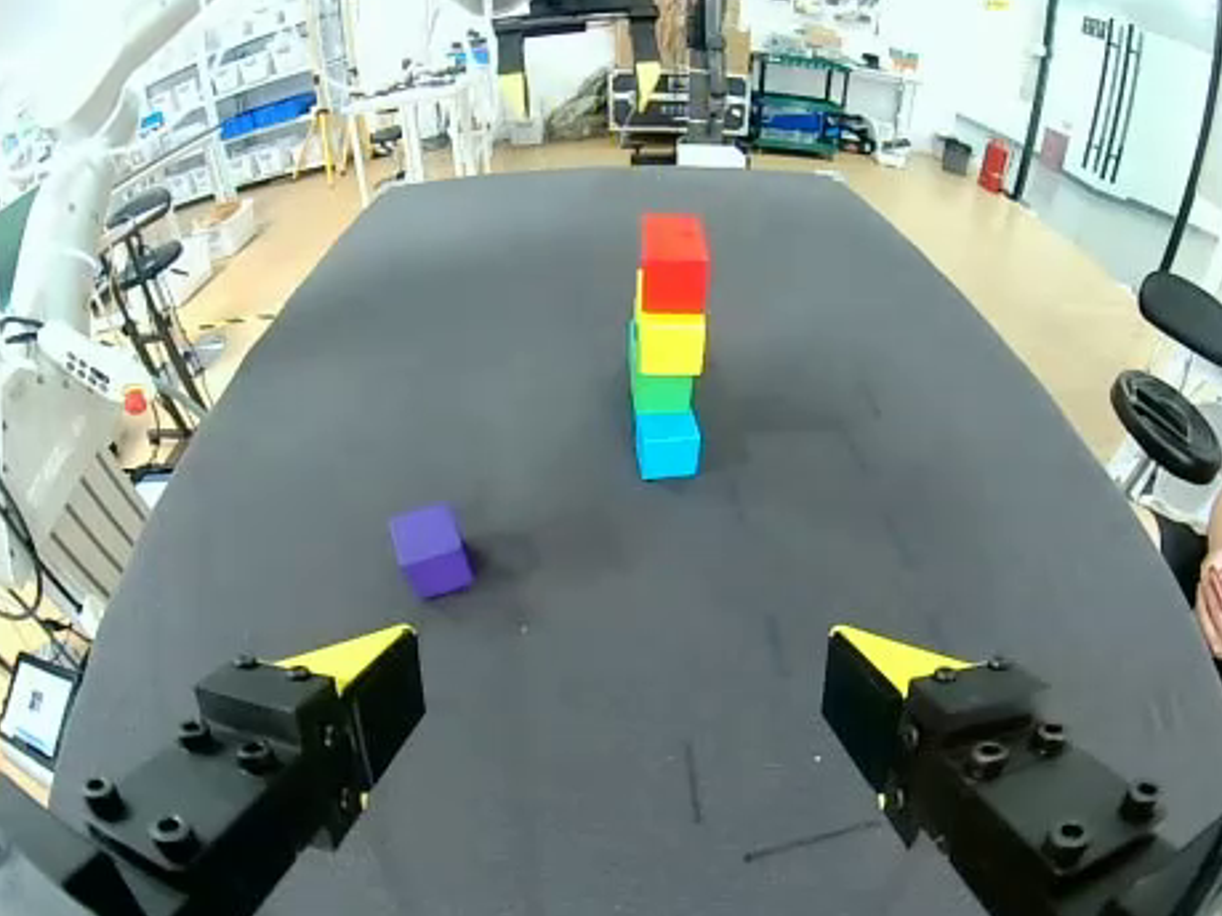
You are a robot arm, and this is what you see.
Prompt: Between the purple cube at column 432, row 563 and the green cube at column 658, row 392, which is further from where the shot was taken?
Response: the green cube

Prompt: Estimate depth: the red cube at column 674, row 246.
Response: 262 mm

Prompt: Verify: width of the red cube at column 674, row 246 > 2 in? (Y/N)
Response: N

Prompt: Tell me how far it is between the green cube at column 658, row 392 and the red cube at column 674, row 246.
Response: 76 mm

